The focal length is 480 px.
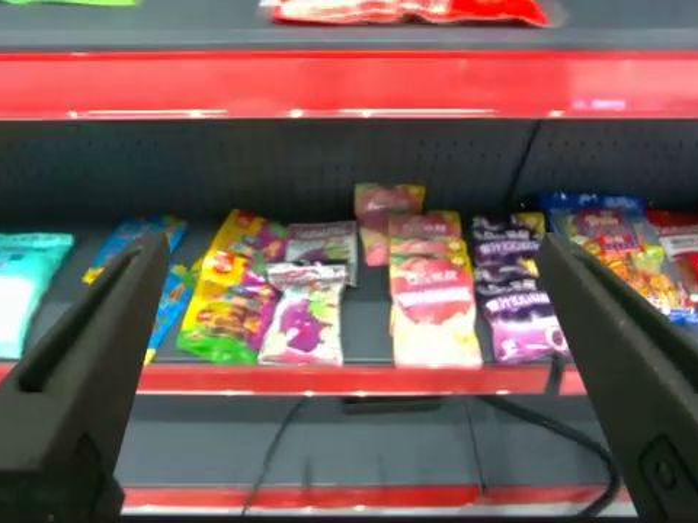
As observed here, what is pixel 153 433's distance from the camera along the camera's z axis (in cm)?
90.4

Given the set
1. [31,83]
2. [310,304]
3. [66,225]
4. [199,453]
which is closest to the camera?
[31,83]

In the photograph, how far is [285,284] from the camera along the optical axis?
0.645m

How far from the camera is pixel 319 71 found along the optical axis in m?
0.299

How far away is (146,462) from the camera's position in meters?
0.872

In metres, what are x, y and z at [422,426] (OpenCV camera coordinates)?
(0.144, 0.330, 0.958)

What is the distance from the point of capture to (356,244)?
73.9cm

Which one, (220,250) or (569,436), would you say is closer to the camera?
(220,250)

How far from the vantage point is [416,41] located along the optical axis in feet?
1.004

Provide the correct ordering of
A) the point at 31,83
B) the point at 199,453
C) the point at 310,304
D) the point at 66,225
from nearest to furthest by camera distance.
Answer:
the point at 31,83 < the point at 310,304 < the point at 66,225 < the point at 199,453

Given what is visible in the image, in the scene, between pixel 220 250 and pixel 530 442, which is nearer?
pixel 220 250

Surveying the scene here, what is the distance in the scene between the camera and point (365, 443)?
0.928 metres

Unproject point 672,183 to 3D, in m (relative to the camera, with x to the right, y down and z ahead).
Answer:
(0.519, -0.124, 0.807)

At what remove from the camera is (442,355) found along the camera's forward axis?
24.41 inches

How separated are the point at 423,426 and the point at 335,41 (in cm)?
81.9

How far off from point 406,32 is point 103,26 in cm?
19.9

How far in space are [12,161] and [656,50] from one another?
779 millimetres

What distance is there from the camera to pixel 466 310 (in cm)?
64.8

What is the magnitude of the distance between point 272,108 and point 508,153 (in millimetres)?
523

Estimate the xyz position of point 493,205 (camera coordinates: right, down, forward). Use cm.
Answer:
(23.7, -9.1, 81.1)

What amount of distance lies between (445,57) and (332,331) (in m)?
0.390

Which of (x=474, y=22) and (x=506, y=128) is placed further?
(x=506, y=128)

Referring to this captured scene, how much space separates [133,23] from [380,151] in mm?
447
